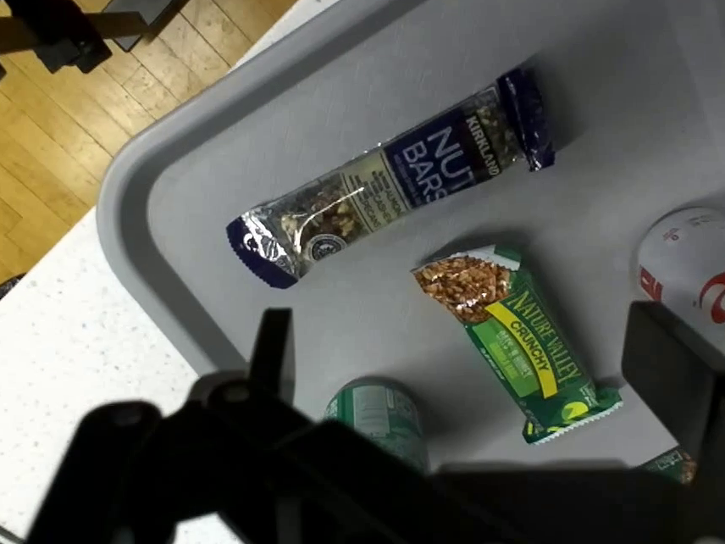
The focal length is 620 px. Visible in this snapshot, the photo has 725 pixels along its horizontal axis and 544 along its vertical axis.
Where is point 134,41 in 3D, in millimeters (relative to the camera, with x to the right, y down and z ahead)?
(-403, -406, 1071)

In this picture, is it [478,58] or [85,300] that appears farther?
[85,300]

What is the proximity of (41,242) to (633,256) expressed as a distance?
127.0 cm

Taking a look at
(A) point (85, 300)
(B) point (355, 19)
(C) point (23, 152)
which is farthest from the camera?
(C) point (23, 152)

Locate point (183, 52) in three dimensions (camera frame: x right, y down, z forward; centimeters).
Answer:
(-33.5, -41.1, 113.7)

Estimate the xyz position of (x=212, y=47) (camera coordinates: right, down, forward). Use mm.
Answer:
(-280, -417, 1135)

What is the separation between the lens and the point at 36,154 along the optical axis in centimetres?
121.3

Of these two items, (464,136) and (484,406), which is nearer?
(464,136)

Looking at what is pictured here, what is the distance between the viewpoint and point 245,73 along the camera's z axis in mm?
273

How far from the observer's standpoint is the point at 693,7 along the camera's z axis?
10.49 inches

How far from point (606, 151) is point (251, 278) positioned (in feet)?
0.621

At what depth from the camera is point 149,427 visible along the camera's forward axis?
0.335 ft

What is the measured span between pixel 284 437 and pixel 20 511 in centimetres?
39.3

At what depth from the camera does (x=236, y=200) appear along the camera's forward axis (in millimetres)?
310

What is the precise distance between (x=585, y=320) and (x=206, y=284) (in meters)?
0.206

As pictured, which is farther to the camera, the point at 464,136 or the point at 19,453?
the point at 19,453

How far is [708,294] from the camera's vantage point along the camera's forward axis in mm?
258

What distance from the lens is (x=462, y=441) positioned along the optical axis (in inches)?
14.79

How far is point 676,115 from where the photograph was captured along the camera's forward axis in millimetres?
293

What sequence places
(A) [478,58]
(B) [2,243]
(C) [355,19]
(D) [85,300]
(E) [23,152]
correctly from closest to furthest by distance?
(C) [355,19], (A) [478,58], (D) [85,300], (E) [23,152], (B) [2,243]

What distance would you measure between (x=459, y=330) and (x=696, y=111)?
15.7cm

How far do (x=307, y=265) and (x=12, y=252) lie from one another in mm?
1222

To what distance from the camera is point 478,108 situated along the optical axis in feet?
0.919
